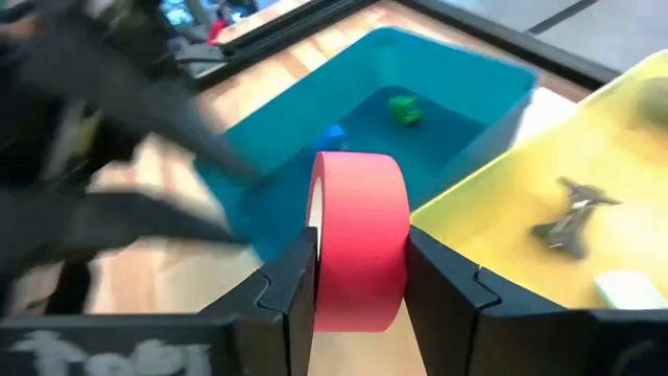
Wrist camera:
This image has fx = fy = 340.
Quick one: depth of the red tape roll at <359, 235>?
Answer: That's 94mm.
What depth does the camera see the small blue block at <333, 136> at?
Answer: That's 340mm.
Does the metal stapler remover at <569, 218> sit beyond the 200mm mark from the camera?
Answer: Yes
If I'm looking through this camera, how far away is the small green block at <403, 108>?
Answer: Around 355mm.
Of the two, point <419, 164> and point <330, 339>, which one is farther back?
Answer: My answer is point <419, 164>.
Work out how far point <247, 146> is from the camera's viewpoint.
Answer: 344mm from the camera.
